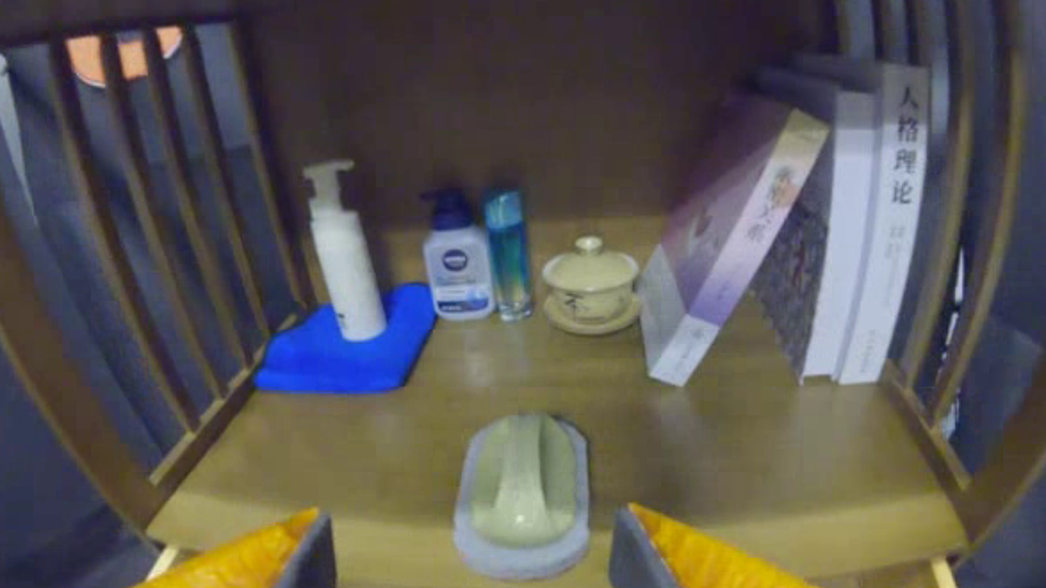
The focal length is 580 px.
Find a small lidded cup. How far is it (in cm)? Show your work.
Pixel: (590, 278)
Endpoints: (544, 285), (635, 285)
Size in pixels = 635 - 544 = 91 px
Real size ≈ 7.6 cm
Depth = focal length * real size / size in pixels = 580 * 7.6 / 91 = 48.4 cm
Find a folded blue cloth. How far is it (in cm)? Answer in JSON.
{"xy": [337, 353], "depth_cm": 48.1}
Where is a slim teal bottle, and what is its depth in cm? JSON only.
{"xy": [508, 252], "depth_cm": 50.7}
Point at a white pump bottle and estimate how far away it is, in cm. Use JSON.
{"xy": [346, 252], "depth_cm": 48.5}
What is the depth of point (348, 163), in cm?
44.9
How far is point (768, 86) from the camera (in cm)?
37.2
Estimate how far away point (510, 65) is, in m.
0.452
